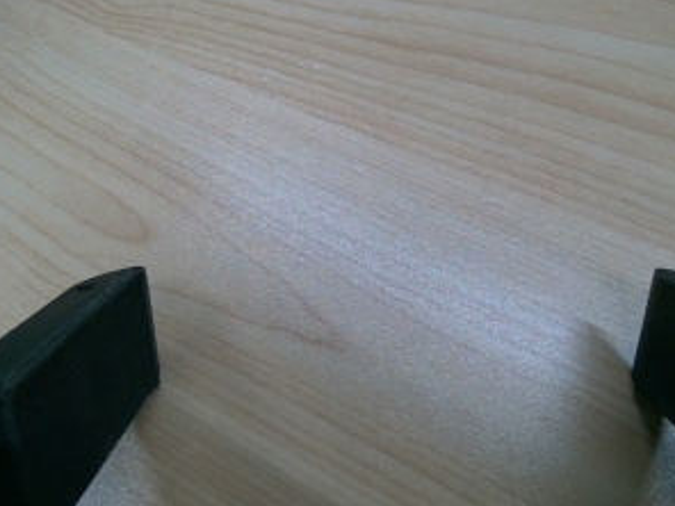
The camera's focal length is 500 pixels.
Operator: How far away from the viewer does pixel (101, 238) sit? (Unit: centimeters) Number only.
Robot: 11.0
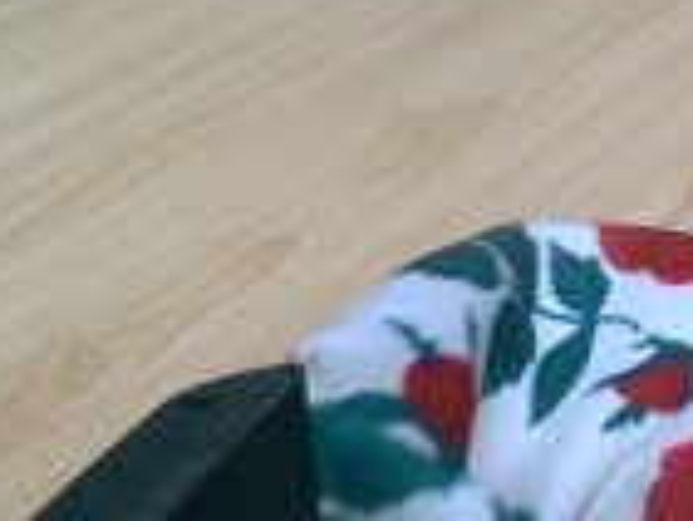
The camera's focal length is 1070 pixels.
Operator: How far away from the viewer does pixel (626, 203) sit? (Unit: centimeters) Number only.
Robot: 26.1
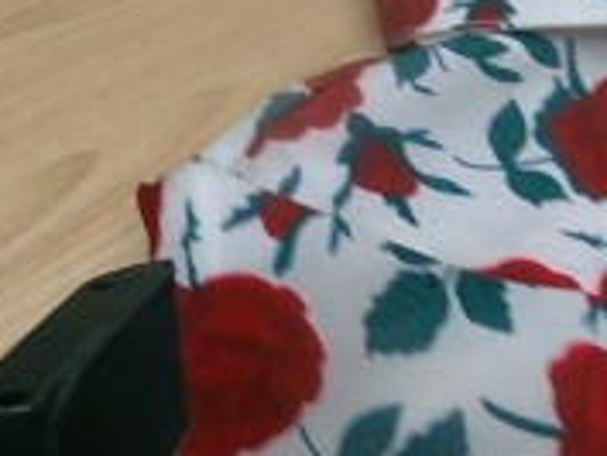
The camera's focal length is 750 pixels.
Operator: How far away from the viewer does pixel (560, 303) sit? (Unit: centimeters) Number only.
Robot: 14.5
